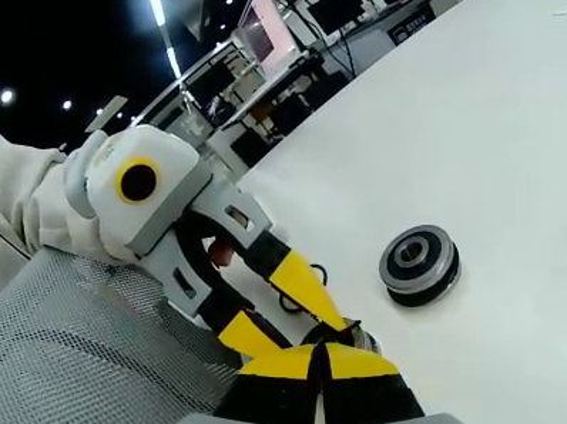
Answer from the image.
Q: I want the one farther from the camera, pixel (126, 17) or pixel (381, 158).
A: Pixel (126, 17).
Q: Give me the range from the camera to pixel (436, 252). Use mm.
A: 133 millimetres.
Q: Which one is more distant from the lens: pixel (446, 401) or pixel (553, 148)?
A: Pixel (553, 148).
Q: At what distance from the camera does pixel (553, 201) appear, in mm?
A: 113 millimetres.
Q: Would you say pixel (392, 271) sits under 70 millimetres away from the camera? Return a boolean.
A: False
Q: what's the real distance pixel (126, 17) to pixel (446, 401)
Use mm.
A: 4118 millimetres.
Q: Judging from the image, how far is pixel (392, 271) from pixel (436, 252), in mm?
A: 25 millimetres.
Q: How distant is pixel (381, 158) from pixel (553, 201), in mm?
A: 183 millimetres.
